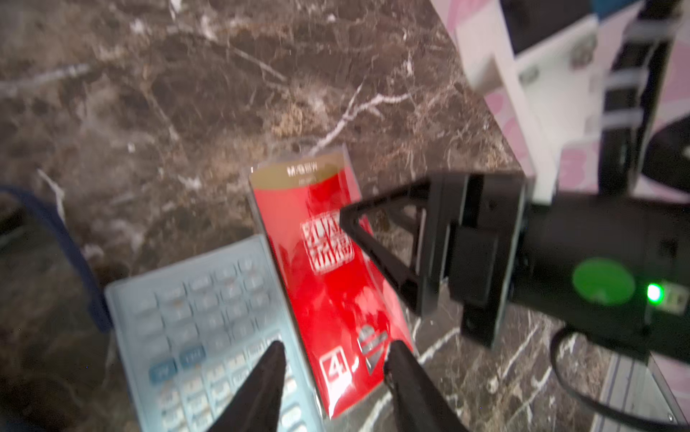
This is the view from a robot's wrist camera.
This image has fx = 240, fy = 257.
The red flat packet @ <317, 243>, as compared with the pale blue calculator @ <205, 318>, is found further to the right in the image.
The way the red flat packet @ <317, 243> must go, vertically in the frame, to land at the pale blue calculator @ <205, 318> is down.
